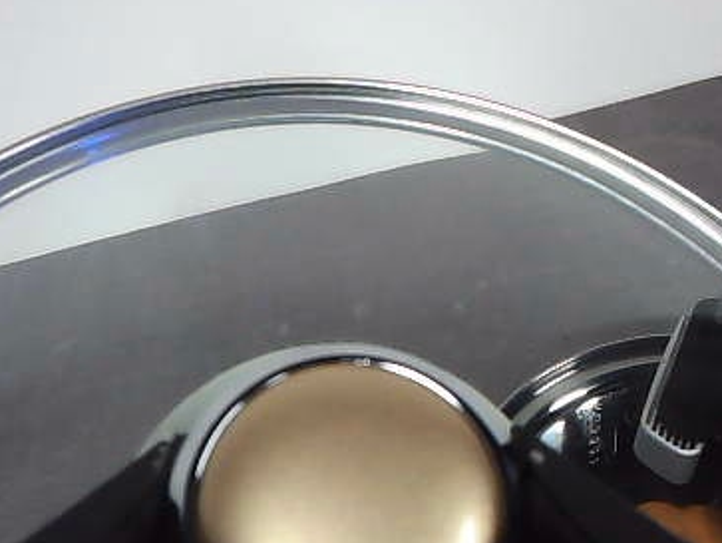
How far from the camera would you say the surface at column 168, row 225 is (cm)?

89.0 centimetres.

How far from the camera would you say the surface at column 80, row 185 is (cm)?

84.2 centimetres.

How far from the camera would you say the surface at column 589, row 257 is (cm)?

74.8 centimetres.

How far from the camera would you say the surface at column 241, row 394 is (cm)?

11.2 centimetres.

How far from the camera would you say the surface at column 657, row 408 is (cm)?

28.1 centimetres.

How far from the camera would you say the surface at column 211, row 14 is (cm)?

75.9 centimetres.

Along the viewing direction, how far away is the surface at column 154, row 359 (cm)?

74.4 centimetres.

Judging from the image, how far is the surface at column 80, row 185 from the surface at column 154, row 359 (cm)?

20.3 centimetres.

